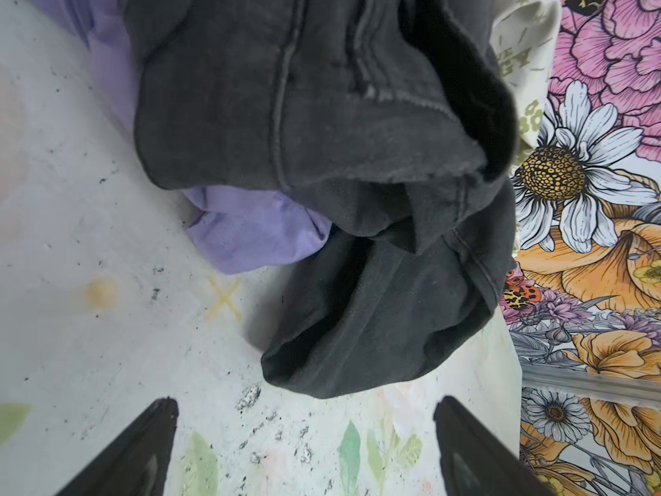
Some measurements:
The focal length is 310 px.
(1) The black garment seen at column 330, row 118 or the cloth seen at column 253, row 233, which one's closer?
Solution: black garment
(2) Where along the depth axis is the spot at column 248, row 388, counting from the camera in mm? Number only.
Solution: 188
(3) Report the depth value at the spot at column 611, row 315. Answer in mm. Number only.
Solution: 670
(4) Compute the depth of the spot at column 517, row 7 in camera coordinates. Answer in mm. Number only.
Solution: 224
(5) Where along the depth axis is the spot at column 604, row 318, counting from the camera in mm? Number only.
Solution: 681
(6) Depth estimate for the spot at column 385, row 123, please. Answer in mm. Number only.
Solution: 73
